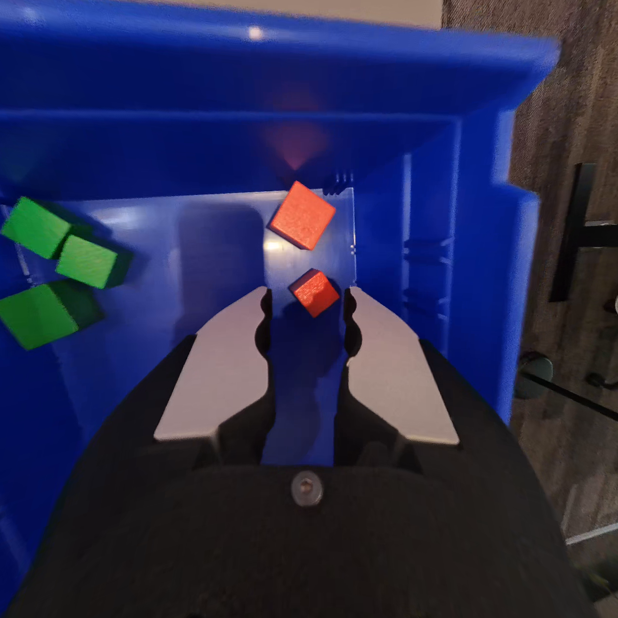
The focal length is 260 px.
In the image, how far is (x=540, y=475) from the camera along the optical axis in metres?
1.463

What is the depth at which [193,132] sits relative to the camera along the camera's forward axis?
82mm

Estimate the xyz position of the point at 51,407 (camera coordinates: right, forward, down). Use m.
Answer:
(-0.140, 0.141, 0.053)

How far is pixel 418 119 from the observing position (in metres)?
0.086

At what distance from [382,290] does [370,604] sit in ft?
0.415

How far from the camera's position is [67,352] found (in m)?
0.148

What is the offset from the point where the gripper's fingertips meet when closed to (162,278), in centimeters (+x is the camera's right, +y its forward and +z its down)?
(-8.5, 0.6, -0.9)

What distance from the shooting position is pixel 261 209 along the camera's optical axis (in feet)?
0.498

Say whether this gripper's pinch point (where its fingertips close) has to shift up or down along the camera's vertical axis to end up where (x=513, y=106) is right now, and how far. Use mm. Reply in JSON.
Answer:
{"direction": "up", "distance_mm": 48}

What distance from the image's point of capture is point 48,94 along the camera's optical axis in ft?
0.198

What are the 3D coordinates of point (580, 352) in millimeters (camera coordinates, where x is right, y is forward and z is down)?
(1358, 1295, 219)

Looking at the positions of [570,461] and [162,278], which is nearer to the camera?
[162,278]

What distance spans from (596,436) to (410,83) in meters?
2.279

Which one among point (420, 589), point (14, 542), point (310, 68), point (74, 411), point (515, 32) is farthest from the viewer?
point (515, 32)

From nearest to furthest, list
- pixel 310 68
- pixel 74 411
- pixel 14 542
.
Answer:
pixel 310 68
pixel 14 542
pixel 74 411

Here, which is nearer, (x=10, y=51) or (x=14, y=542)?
(x=10, y=51)

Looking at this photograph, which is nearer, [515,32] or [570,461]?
[515,32]

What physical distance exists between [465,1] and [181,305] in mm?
1296

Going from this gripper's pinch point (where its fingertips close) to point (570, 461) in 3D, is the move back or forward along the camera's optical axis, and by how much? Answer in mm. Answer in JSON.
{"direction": "forward", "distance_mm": 1340}

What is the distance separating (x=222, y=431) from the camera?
0.207ft

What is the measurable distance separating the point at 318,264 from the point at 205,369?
0.107m

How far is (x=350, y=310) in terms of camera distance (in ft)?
0.382

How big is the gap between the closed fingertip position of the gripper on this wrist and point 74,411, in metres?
0.157

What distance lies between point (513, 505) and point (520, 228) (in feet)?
0.229

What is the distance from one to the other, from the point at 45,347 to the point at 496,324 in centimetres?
21.3

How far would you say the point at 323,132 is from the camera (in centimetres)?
9.0

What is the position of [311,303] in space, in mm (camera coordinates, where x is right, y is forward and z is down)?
(1, 152, -3)
